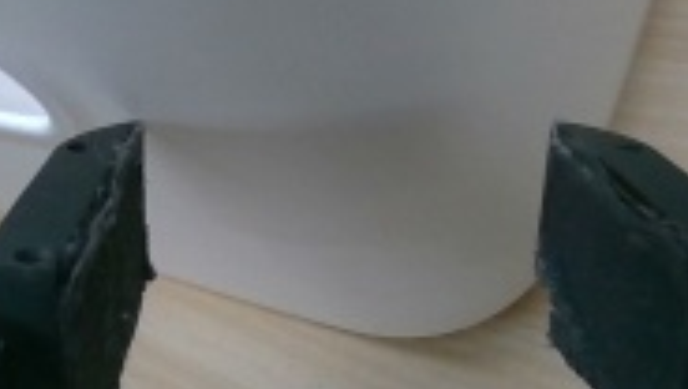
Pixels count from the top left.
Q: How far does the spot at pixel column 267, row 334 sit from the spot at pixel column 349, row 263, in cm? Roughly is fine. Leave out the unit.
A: 4
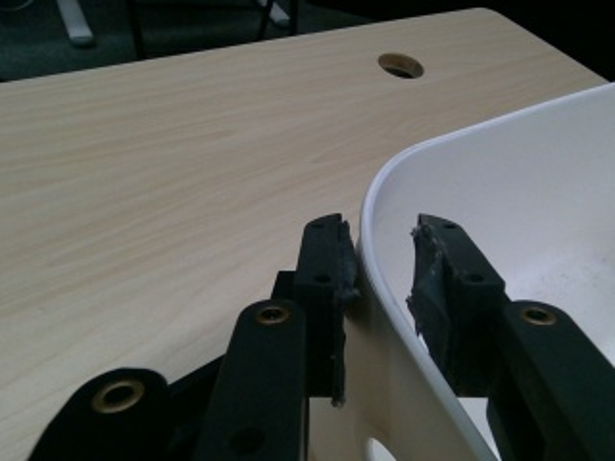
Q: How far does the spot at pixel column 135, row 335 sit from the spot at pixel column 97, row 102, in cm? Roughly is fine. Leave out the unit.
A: 20
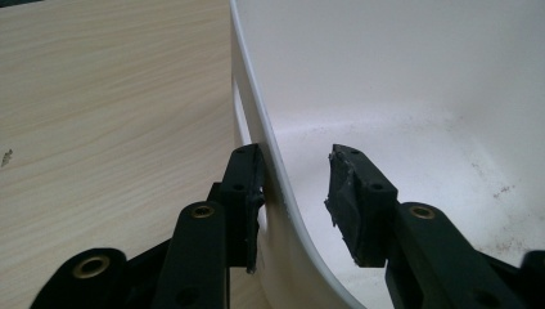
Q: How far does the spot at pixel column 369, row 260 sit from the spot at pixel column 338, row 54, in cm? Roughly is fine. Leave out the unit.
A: 19
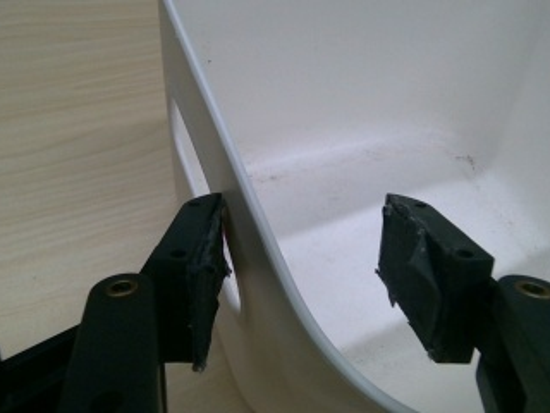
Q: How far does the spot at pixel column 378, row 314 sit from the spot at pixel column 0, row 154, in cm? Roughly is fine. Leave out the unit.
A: 26
